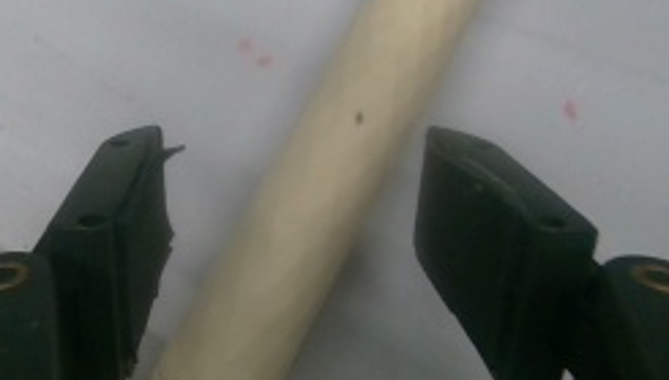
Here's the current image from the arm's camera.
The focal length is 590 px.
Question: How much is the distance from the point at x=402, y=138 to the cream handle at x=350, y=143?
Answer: 13 mm.

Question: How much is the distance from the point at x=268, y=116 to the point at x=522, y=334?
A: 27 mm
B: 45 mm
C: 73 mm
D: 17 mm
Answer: C

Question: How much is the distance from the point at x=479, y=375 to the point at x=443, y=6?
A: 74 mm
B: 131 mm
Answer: A

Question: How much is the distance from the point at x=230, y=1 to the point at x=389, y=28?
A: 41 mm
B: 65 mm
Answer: A

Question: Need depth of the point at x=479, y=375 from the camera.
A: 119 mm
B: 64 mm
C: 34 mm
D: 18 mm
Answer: A

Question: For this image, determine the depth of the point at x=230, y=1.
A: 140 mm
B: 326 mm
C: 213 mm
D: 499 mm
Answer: A

